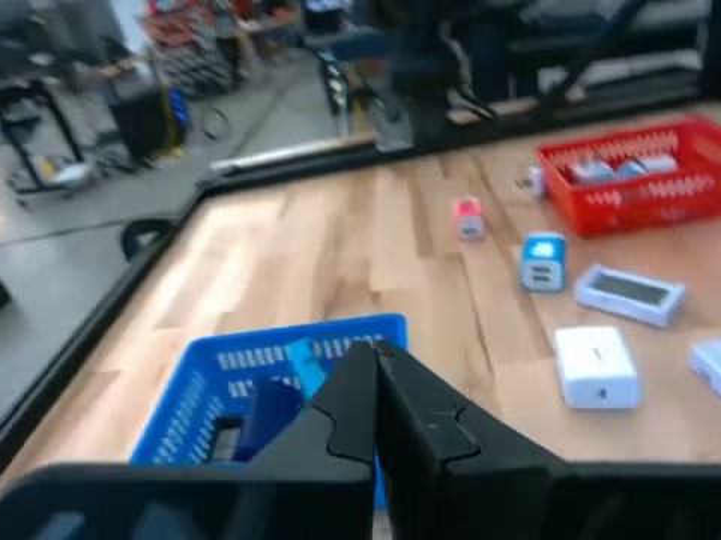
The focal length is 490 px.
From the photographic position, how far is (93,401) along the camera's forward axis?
392 mm

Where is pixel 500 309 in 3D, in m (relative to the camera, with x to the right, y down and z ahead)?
(0.110, 0.031, 0.391)

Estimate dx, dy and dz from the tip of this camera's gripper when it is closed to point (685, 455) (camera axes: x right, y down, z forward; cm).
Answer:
(16.8, 7.8, 15.5)

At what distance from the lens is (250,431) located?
28.8cm

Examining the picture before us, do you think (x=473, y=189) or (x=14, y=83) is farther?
(x=14, y=83)

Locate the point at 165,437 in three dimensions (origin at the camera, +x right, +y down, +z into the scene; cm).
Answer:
(-11.7, 10.1, 28.3)

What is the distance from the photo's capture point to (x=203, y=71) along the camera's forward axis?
15.303ft

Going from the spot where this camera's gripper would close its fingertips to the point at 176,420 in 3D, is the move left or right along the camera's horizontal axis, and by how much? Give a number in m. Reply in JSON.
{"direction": "left", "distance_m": 0.118}

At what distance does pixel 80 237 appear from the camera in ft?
9.905

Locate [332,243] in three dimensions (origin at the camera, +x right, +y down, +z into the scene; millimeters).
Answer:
(-32, -29, 543)

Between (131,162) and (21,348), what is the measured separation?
232.0 centimetres

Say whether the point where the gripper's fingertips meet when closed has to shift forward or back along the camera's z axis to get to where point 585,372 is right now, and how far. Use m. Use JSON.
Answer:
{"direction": "forward", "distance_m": 0.179}

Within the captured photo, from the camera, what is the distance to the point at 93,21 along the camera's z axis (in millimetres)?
4113

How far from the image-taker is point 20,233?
3.297 metres

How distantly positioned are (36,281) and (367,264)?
2.801 metres

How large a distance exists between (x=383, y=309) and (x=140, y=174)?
3.985 meters

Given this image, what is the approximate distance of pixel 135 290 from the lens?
54.1 cm

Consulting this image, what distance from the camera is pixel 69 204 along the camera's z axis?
142.08 inches

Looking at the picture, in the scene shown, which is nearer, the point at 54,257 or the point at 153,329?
the point at 153,329

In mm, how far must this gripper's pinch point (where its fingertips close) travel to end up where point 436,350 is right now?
266

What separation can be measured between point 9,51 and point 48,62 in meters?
0.225

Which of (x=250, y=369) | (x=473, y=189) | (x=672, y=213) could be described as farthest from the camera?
(x=473, y=189)

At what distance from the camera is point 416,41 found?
0.630 meters

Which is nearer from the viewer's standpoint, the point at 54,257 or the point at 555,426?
the point at 555,426

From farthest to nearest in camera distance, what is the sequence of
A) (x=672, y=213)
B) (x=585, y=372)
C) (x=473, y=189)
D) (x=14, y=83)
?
(x=14, y=83) → (x=473, y=189) → (x=672, y=213) → (x=585, y=372)

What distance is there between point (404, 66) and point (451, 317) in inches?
15.66

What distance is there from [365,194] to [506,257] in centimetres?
24.1
